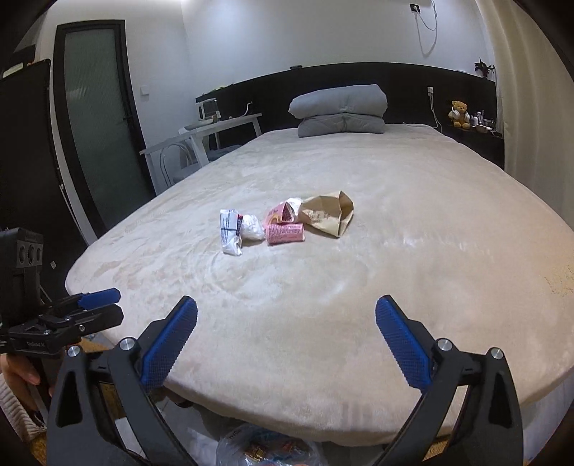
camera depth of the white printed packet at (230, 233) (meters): 0.377
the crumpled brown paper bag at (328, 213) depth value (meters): 0.380
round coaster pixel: Not in frame
